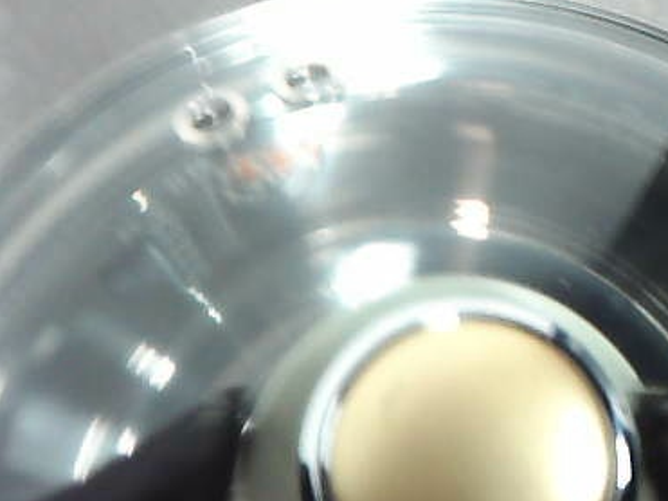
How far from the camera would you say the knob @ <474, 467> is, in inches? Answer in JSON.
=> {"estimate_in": 4.2}
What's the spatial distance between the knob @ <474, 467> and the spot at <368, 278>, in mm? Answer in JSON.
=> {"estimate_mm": 121}
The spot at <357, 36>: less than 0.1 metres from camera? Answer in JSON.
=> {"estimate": false}
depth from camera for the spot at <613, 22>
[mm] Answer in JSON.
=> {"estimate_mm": 196}
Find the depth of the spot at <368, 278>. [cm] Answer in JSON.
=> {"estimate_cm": 22.6}
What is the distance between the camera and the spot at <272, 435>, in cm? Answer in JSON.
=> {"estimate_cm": 12.5}
